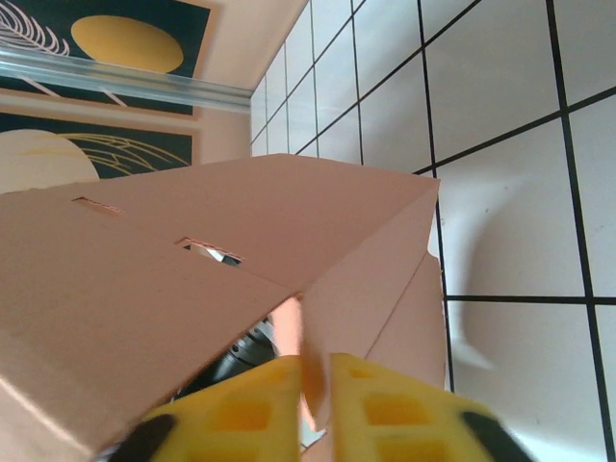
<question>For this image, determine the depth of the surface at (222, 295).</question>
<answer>0.084 m</answer>
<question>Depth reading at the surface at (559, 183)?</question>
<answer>0.204 m</answer>
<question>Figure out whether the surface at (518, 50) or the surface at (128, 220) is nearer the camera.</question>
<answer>the surface at (128, 220)</answer>
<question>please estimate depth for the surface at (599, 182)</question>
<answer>0.186 m</answer>
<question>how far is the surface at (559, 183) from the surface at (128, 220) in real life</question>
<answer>0.212 m</answer>
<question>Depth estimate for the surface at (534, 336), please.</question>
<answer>0.215 m</answer>
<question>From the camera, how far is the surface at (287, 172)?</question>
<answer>0.193 m</answer>
